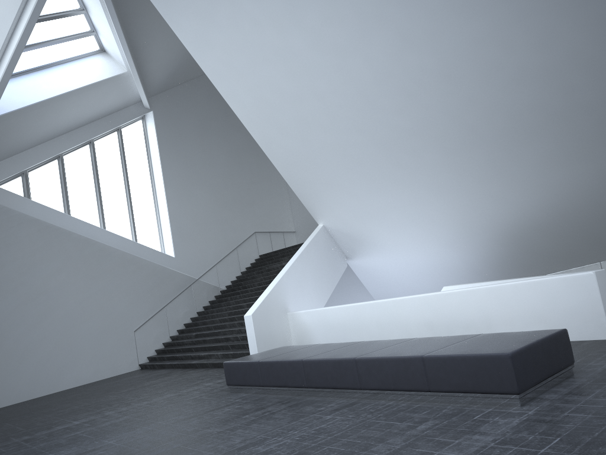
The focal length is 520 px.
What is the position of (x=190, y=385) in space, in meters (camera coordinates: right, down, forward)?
(-2.48, 3.49, 11.60)

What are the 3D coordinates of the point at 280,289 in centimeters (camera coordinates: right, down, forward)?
(-62, 168, 1428)

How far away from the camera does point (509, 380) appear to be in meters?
5.60

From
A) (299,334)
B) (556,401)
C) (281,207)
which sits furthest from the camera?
(281,207)

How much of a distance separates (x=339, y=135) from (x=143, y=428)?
317 inches

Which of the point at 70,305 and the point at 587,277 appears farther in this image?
the point at 70,305

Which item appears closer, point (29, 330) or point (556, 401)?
point (556, 401)

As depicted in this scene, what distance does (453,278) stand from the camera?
1675 centimetres

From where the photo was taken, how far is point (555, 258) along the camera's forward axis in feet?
42.7

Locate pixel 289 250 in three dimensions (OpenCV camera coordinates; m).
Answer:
(-0.59, 0.96, 22.11)

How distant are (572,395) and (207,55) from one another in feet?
35.2

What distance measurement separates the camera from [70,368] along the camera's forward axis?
615 inches

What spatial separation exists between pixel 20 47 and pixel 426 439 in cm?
1173

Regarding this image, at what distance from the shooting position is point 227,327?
16.8 metres

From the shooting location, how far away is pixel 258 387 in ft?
29.6

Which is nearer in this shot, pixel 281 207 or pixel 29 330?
pixel 29 330

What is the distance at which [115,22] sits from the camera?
14197 mm

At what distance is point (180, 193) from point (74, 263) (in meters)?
5.60

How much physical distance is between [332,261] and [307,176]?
376 centimetres

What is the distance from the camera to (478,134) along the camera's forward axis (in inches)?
417

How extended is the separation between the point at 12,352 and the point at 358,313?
377 inches

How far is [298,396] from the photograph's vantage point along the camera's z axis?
8217 millimetres

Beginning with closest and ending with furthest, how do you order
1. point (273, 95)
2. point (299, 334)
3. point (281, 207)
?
point (273, 95) → point (299, 334) → point (281, 207)
